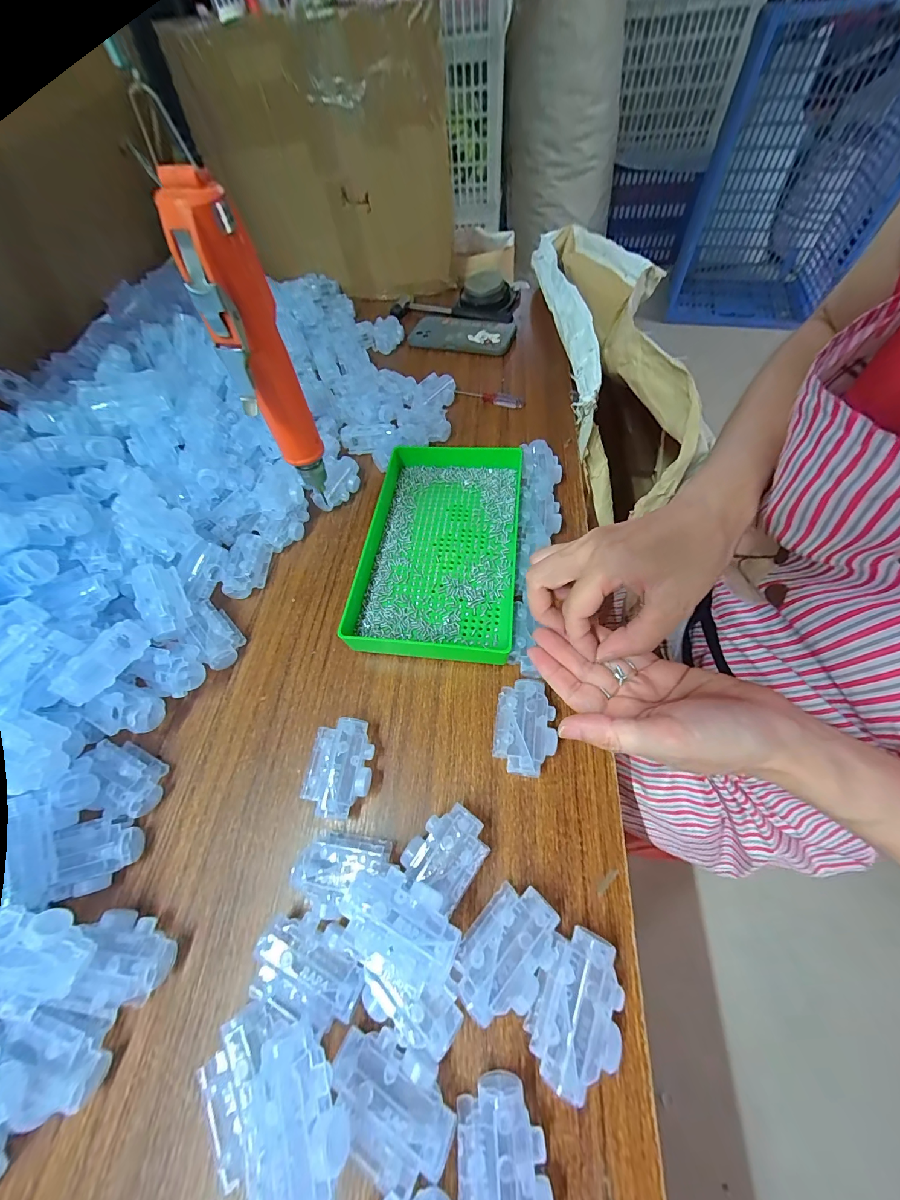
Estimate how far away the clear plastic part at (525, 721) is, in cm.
30.2
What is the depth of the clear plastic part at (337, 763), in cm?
29.7
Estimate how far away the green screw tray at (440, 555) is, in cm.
39.2
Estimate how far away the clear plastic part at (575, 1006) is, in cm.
22.2
